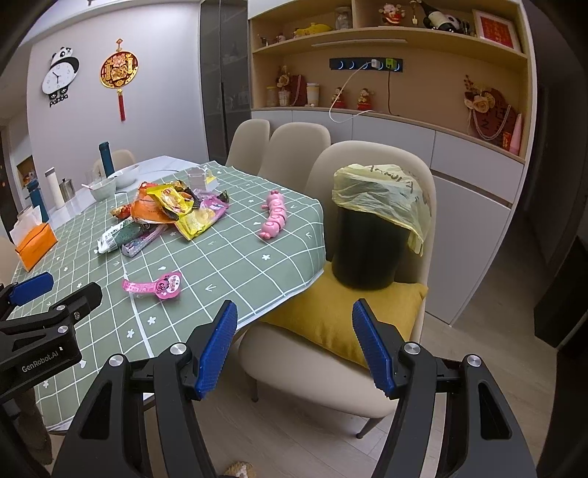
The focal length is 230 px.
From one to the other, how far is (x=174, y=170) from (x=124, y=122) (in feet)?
4.628

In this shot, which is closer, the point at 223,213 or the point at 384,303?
the point at 223,213

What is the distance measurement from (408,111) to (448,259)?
2.701ft

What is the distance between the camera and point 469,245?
81.7 centimetres

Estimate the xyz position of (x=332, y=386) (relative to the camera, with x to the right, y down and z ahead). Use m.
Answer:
(0.094, 0.347, 0.484)

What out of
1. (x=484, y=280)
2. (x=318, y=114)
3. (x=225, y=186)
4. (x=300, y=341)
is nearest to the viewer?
(x=300, y=341)

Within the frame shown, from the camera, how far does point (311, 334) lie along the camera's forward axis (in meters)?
0.546

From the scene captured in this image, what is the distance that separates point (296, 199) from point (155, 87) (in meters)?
2.085

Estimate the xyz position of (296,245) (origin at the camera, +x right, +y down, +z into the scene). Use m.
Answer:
(0.004, -0.003, 0.381)

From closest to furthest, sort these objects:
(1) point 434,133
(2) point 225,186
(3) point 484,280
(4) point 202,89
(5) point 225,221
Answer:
(5) point 225,221 < (2) point 225,186 < (1) point 434,133 < (3) point 484,280 < (4) point 202,89

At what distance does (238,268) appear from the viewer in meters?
0.336

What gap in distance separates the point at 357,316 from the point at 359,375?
18.86 inches

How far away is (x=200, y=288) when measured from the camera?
302 millimetres

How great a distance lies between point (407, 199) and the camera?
42.1cm

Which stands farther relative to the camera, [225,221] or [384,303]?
[384,303]

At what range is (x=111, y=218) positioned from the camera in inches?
19.50

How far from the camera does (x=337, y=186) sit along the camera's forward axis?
516 millimetres

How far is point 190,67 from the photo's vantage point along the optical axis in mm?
1532

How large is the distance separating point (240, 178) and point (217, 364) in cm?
65.5

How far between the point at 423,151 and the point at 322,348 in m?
0.873

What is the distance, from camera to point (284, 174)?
117.5 centimetres

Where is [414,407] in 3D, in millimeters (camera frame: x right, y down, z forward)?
(35, 47, 47)

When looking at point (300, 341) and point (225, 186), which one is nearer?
point (300, 341)
